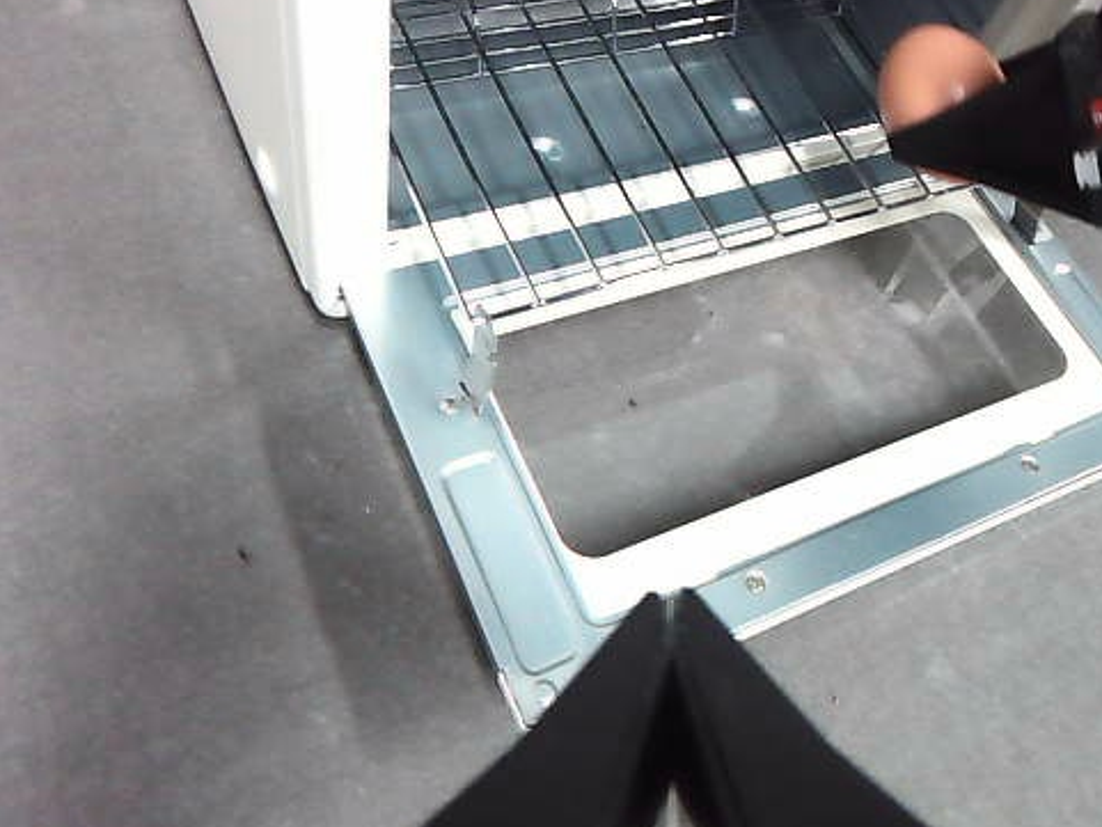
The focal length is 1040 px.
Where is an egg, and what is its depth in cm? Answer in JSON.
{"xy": [938, 67], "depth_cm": 38.5}
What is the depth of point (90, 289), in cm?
37.7
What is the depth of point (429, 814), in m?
0.313
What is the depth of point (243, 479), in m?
0.353
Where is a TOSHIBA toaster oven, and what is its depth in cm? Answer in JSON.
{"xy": [546, 67], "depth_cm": 47.4}
